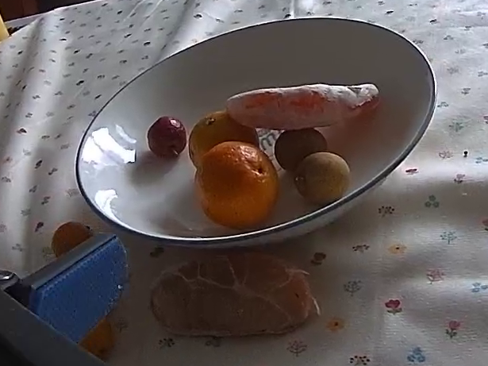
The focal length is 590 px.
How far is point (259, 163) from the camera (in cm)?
27.9
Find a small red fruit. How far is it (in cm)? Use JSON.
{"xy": [166, 137], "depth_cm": 34.6}
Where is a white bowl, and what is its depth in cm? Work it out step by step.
Location: (139, 191)
Endpoints: (80, 187), (434, 85)
Span in pixels = √((434 − 80)² + (187 − 85)²) = 368 px
Real span ≈ 19.4 cm
Distance from the camera = focal length × real span / span in pixels = 590 × 19.4 / 368 = 31.1 cm
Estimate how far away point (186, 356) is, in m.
0.23
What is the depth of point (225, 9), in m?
0.55
